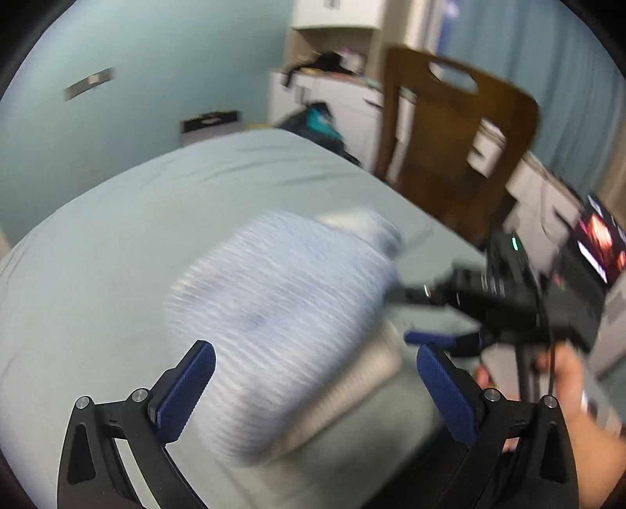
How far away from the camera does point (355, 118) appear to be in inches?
48.98

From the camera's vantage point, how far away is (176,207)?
55.9cm

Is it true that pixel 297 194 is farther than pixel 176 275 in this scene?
Yes

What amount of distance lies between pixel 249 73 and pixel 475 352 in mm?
2114

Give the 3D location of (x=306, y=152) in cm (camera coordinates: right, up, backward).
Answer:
(-3.9, 44.9, -85.0)

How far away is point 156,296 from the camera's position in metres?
0.37

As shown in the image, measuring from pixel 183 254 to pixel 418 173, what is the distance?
28.61 inches

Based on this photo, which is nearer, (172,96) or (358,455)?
(358,455)

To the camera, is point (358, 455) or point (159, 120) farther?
point (159, 120)

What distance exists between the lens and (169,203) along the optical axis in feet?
1.89

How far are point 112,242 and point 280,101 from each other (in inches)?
68.13

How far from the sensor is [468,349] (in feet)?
0.51

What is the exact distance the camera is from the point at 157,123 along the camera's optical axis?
118.1 centimetres

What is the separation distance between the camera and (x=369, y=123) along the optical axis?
1199 mm

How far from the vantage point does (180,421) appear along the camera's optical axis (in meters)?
0.07

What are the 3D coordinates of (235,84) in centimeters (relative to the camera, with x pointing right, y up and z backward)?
(-62.4, 142.0, -137.3)

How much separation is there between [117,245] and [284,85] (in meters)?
1.73

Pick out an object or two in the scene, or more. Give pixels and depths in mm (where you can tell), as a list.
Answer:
- cream ribbed garment [372,372]: 259 mm
- dark bag [317,121]: 1337 mm
- folded blue knit garment [282,313]
- lit screen [599,243]
- pale green bed sheet [117,235]: 479 mm
- brown wooden chair [462,137]
